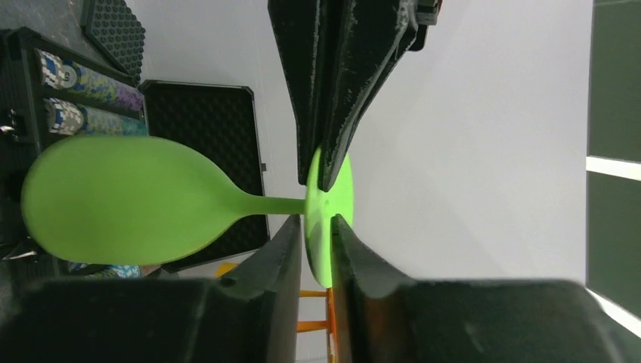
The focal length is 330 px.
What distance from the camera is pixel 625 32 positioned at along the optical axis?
0.649m

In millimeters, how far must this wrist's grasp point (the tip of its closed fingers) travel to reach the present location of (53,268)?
346

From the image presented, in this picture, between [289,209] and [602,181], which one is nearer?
[289,209]

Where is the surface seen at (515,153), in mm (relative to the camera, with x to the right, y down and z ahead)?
(439, -66, 724)

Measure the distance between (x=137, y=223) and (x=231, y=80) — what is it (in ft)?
1.926

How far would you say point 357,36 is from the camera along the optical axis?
119mm

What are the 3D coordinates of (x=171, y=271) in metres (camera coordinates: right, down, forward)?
(-0.259, 0.155, 0.570)

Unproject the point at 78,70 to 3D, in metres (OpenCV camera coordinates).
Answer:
(-0.292, -0.136, 0.392)

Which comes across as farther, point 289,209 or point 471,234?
point 471,234

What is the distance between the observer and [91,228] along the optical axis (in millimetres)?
150

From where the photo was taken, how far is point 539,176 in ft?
2.412

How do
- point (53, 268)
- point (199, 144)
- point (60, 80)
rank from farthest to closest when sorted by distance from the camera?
point (199, 144) > point (60, 80) > point (53, 268)

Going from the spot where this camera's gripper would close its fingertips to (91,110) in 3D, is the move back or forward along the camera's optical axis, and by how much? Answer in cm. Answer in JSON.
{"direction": "forward", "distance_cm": 25.4}

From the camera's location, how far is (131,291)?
33 mm

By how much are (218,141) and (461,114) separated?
0.514 m

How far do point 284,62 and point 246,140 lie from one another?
554 millimetres

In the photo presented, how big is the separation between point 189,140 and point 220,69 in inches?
6.95

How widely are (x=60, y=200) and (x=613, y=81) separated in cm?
93.5

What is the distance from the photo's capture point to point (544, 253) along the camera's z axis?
2.525ft

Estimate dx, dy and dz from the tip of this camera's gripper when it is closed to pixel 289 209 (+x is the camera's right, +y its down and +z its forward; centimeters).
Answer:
(-1.3, -0.3, 1.6)

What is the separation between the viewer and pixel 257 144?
677 millimetres

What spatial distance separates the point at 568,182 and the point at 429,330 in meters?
0.904

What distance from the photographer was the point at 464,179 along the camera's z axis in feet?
2.397

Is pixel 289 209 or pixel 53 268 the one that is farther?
pixel 53 268

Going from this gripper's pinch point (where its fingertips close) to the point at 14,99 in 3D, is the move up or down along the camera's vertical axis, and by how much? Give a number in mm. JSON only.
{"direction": "up", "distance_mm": 102}

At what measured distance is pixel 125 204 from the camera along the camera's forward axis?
0.493 feet

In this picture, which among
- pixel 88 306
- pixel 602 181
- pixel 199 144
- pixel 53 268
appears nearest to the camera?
pixel 88 306
